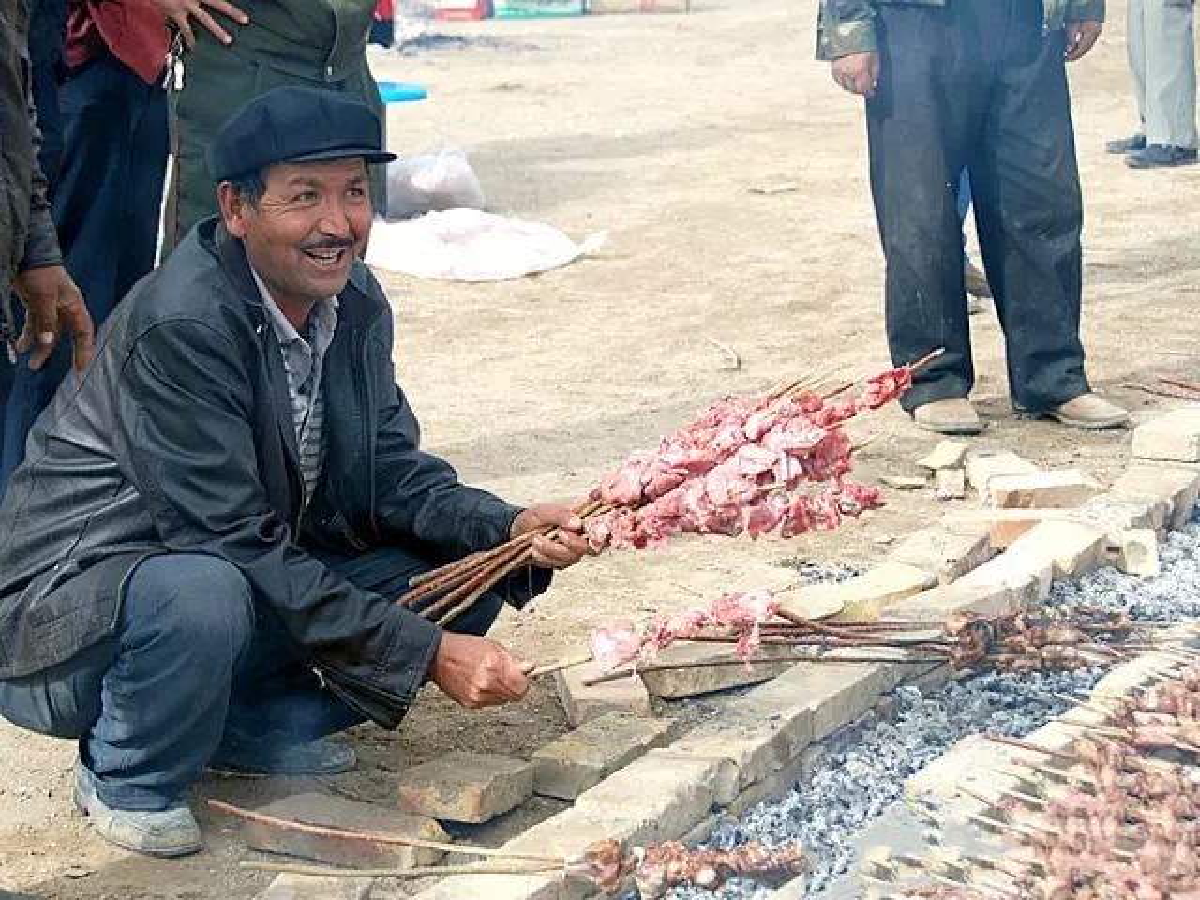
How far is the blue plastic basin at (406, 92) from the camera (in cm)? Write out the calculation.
Edges: (379, 92), (428, 92)
Physical size ≈ 25.6 cm
Size in the image = 428 - 379 = 49 px
Focal length ≈ 2070 px
Distance from the camera = focal length * physical size / size in the image = 2070 * 25.6 / 49 = 1081.5 cm
